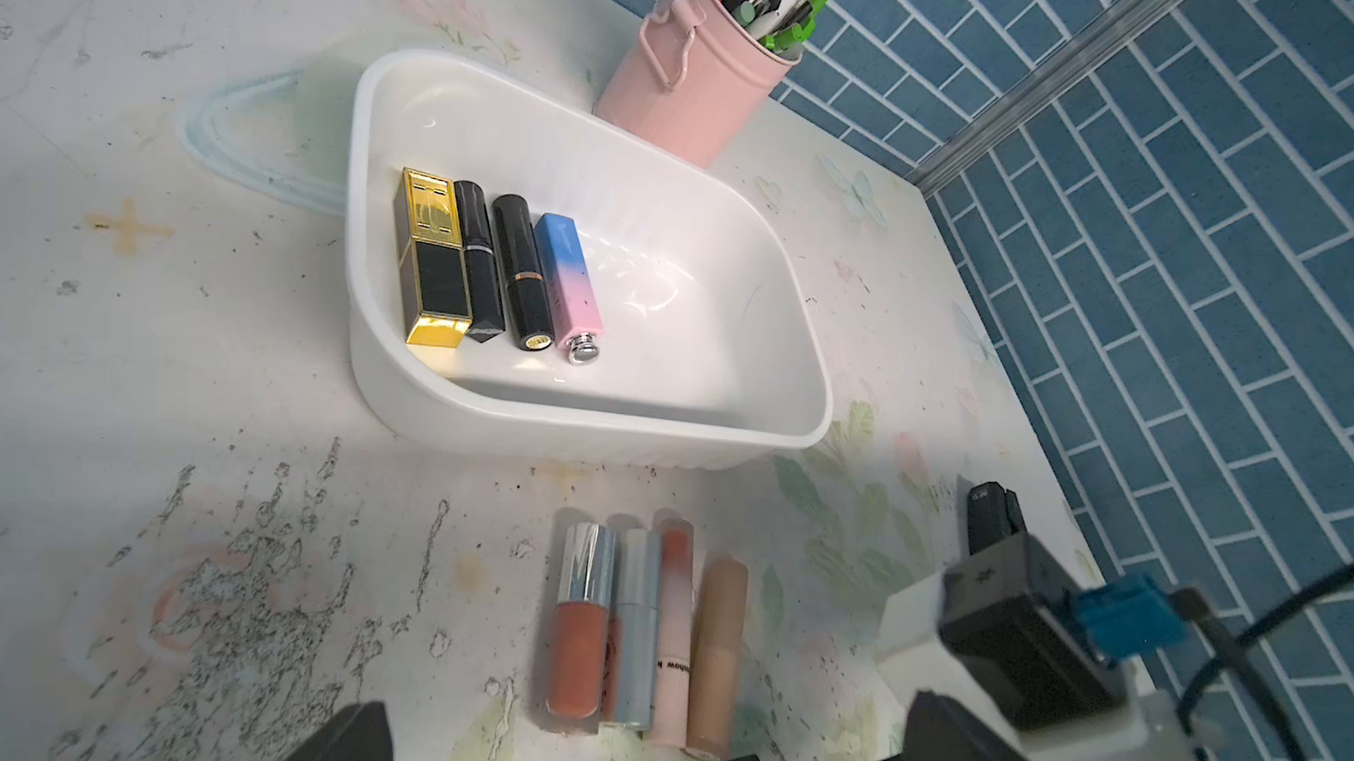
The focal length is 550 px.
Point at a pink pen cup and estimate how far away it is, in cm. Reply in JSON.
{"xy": [693, 78], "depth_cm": 34.4}
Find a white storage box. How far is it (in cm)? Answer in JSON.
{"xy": [704, 388], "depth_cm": 34.9}
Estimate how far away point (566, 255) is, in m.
0.30
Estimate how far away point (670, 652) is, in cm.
24.1
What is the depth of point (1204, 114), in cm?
59.6
